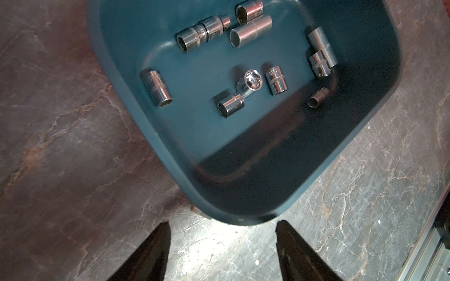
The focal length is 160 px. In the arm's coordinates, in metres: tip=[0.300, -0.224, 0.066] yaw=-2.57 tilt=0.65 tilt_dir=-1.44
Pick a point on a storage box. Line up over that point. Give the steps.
Storage box: pixel (194, 136)
Spot straight below the gripper: (204, 203)
Gap right in the image ~ -0.011 m
Gap up in the image ~ 0.059 m
Image right, in the arm's axes = (cos(yaw), sin(yaw)) = (cos(-2.57), sin(-2.57)) = (-0.841, -0.541)
Image up, in the arm's axes = (-sin(yaw), cos(yaw)) = (0.541, -0.841)
Move = gap right * image right + gap up * image up = -0.011 * (-0.841, -0.541) + 0.059 * (0.541, -0.841) = (0.041, -0.044) m
Goal = tip + move = (0.300, -0.224) + (0.041, -0.044) = (0.341, -0.268) m
Distance to move = sqrt(0.041**2 + (-0.044)**2) = 0.060 m
Lined up to begin with (within 0.02 m)? 0.060 >= 0.02, so no
